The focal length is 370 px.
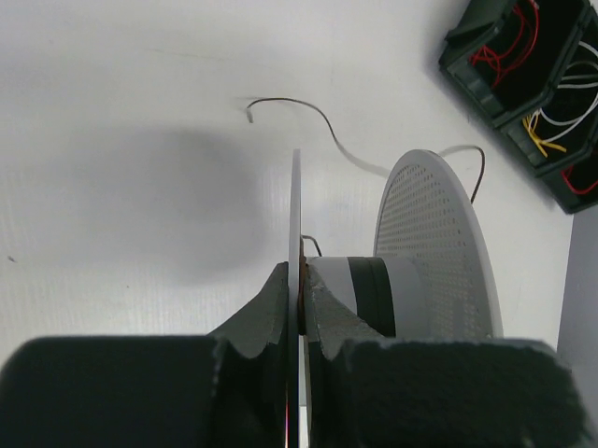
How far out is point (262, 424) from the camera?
62mm

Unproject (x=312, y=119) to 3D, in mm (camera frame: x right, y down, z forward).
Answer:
(12, -117, 387)

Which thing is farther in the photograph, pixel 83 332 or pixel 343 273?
pixel 83 332

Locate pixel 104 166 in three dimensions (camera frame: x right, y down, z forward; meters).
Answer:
(-0.166, -0.053, 0.306)

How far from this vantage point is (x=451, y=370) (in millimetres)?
32

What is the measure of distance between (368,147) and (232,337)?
0.380 meters

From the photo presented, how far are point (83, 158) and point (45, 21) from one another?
4.06 inches

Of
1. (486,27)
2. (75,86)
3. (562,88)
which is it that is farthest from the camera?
(562,88)

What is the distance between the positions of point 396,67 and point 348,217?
0.183 metres

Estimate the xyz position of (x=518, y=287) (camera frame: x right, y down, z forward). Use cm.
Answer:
(35.8, 9.5, 60.0)

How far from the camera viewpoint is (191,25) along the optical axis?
0.320 metres

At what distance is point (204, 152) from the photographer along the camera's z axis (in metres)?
0.342

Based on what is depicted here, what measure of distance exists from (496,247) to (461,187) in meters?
0.478

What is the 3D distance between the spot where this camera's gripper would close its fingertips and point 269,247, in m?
0.239

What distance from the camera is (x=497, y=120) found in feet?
1.525

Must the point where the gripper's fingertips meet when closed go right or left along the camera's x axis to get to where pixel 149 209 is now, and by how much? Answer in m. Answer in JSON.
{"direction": "left", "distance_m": 0.134}

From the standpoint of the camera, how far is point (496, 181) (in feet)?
1.758

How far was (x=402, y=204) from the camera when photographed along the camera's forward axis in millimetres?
205

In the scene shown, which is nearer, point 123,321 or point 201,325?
point 123,321

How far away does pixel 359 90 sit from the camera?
407mm

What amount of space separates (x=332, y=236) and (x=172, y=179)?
18.4 centimetres

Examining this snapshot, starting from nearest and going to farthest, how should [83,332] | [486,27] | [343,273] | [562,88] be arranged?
[343,273], [83,332], [486,27], [562,88]

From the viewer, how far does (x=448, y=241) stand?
0.149 meters

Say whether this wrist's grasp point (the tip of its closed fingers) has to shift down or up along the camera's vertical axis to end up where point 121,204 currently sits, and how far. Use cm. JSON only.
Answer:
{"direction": "up", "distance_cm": 3.9}

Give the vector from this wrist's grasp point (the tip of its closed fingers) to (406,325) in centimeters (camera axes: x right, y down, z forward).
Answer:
(5.1, 2.7, 2.1)

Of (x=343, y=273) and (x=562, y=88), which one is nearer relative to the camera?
(x=343, y=273)

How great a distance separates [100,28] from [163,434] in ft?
1.149
